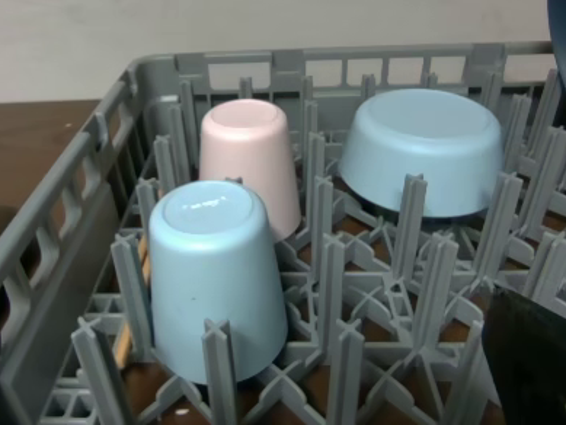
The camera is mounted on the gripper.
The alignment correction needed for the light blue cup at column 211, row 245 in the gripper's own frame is 0.015 m to the left and 0.049 m down.
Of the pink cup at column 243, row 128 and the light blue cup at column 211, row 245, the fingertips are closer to the light blue cup.
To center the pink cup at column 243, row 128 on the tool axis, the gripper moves 0.002 m to the left and 0.033 m down.
